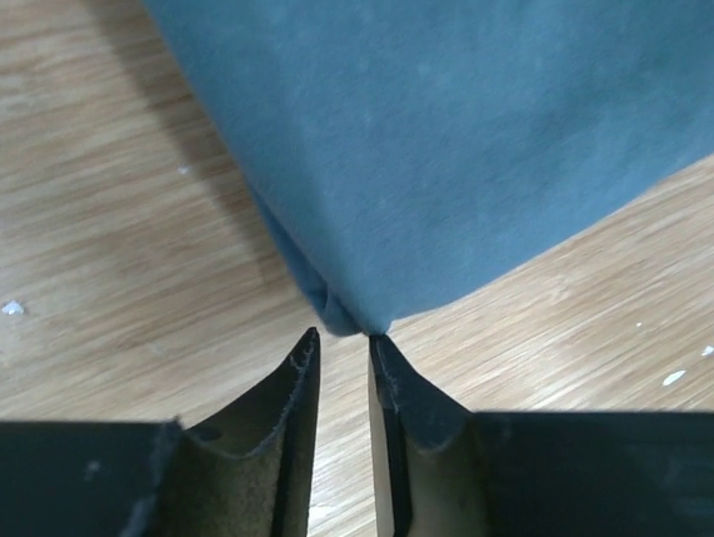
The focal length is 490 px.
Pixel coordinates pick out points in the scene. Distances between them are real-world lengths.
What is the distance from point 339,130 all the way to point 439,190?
33 millimetres

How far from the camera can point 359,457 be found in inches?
7.78

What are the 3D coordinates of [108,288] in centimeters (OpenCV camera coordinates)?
(-6.9, 0.6, 13.6)

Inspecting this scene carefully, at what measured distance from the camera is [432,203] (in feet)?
0.44

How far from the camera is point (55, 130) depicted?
11.8 centimetres

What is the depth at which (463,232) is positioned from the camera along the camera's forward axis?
140mm

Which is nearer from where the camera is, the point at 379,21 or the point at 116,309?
the point at 379,21

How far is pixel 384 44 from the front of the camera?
0.12 meters

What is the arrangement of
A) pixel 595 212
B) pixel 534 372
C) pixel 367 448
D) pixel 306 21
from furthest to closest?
1. pixel 534 372
2. pixel 367 448
3. pixel 595 212
4. pixel 306 21

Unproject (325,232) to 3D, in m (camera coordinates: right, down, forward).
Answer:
(-0.008, -0.009, 0.125)

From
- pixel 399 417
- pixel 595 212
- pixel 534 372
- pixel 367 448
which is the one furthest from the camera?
pixel 534 372

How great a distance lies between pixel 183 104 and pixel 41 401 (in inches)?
3.66

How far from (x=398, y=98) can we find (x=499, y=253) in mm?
56

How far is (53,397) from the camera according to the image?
14.0 centimetres

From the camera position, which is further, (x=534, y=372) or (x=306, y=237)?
(x=534, y=372)

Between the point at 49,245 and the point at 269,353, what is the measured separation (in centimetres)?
7.2

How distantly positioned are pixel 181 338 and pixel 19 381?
4.4 centimetres

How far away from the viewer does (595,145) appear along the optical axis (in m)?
0.15

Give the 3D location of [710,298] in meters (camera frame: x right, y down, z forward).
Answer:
(0.194, 0.016, 0.265)

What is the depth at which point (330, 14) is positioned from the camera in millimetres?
110

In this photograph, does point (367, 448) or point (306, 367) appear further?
point (367, 448)

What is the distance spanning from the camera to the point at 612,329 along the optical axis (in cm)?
23.7

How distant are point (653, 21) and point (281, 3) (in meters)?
0.12
